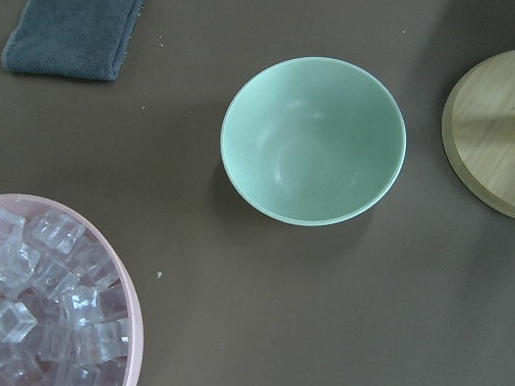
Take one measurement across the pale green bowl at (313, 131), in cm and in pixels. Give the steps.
True size: about 13.3 cm
Edges: (221, 141), (405, 141)
Apparent size = 405 - 221 = 184 px
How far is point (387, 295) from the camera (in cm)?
35.5
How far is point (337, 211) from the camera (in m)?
0.341
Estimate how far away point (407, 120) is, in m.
0.399
